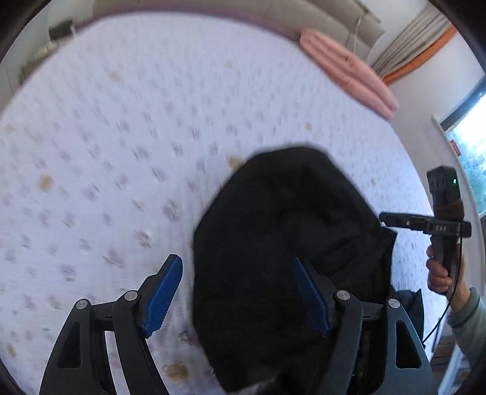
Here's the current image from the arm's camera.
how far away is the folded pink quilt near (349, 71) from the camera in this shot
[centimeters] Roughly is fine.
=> 55 centimeters.
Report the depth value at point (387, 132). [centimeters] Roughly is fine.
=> 67 centimeters.
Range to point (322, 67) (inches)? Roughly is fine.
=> 26 inches.
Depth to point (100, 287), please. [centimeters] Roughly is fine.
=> 11 centimeters.
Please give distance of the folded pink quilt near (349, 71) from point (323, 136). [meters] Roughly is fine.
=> 0.60 meters.
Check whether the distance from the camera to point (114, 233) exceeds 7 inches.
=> No.
